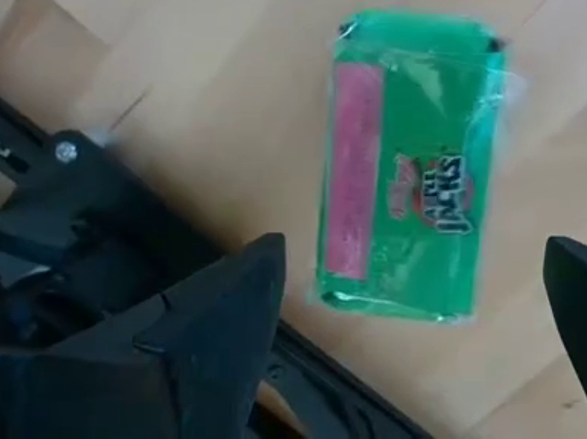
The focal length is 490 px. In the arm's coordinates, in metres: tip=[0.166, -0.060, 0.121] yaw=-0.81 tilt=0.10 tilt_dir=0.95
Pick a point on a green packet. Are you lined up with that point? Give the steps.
Green packet: at (412, 210)
Going straight down, the gripper lands at: (410, 239)
Gap right in the picture: about 0.000 m
Gap up in the picture: about 0.007 m
Picture right, in the arm's axes = (cos(yaw), sin(yaw)) = (cos(-0.81), sin(-0.81)) = (0.689, -0.724)
Picture up, in the arm's axes = (-sin(yaw), cos(yaw)) = (0.724, 0.689)
Move = gap right * picture right + gap up * picture up = 0.000 * (0.689, -0.724) + 0.007 * (0.724, 0.689) = (0.005, 0.005) m
New position = tip + move = (0.166, -0.060) + (0.005, 0.005) = (0.171, -0.055) m
Distance to move = sqrt(0.005^2 + 0.005^2) = 0.007 m
Lined up (within 0.02 m)? 0.007 < 0.02, so yes
